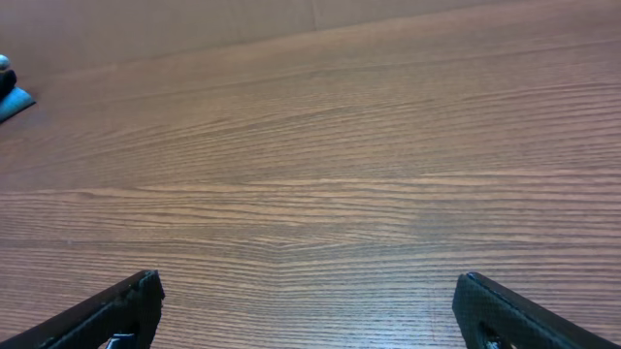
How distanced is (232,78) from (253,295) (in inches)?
14.83

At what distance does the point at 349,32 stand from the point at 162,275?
472 millimetres

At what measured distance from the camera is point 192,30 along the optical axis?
611 mm

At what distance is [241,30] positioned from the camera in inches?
23.56

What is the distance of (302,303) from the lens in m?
0.231

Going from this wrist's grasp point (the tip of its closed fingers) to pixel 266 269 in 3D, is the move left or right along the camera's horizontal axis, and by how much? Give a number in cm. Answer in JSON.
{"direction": "left", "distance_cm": 3.4}

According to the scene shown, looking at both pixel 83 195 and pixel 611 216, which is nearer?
pixel 611 216

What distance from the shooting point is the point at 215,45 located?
62.6 centimetres

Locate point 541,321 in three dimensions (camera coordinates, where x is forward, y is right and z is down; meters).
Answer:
(0.063, 0.047, 0.030)

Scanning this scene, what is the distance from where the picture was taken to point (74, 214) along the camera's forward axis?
35.5cm

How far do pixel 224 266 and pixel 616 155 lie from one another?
1.123 ft

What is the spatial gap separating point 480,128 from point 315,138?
0.562ft

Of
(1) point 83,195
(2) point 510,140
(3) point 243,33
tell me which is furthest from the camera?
(3) point 243,33

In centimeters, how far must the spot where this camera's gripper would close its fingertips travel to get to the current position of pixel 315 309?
14.6

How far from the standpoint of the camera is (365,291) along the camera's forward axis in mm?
227

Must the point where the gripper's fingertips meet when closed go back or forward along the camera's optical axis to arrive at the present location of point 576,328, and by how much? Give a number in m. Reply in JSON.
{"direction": "back", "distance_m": 0.034}

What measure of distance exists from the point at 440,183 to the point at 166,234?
0.262 metres

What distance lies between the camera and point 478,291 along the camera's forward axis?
0.270 feet

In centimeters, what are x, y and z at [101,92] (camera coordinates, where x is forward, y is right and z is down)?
(58.9, -38.9, -15.2)

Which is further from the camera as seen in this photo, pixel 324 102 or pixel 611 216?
pixel 324 102

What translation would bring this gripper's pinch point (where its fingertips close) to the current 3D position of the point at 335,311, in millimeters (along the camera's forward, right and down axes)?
(127, 20, 63)

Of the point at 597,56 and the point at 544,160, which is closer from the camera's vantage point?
the point at 544,160

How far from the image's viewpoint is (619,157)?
0.851 ft

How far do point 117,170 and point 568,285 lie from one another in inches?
18.17

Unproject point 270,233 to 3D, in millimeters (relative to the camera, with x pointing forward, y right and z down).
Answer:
(281, -34, 54)

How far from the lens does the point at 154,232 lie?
1.021 ft

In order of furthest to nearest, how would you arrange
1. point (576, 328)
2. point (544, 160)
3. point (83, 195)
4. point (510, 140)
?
point (83, 195), point (510, 140), point (544, 160), point (576, 328)
